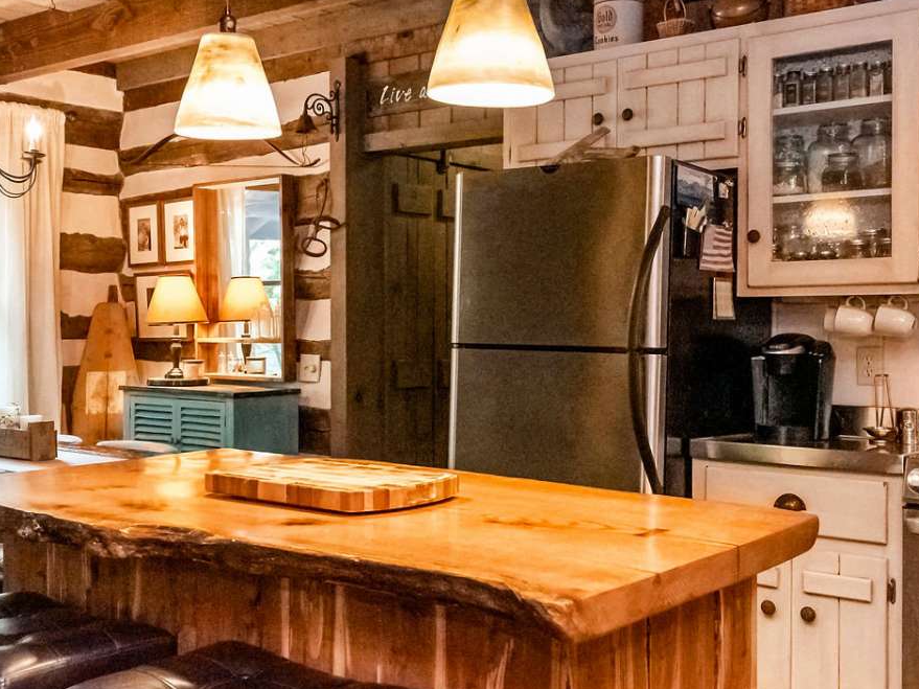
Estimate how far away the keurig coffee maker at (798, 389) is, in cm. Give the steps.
Edges: (792, 333), (792, 444)
Real size ~ 35.2 cm
Apparent size = 444 - 333 = 111 px
Focal length ~ 1170 px
Distance from the camera = focal length * real size / apparent size = 1170 * 35.2 / 111 = 371.0 cm
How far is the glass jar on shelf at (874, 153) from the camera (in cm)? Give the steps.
Edges: (870, 118), (874, 188)
Real size ~ 20.2 cm
Apparent size = sqrt((874 - 870)**2 + (188 - 118)**2) = 70 px
Distance from the camera = focal length * real size / apparent size = 1170 * 20.2 / 70 = 337.6 cm
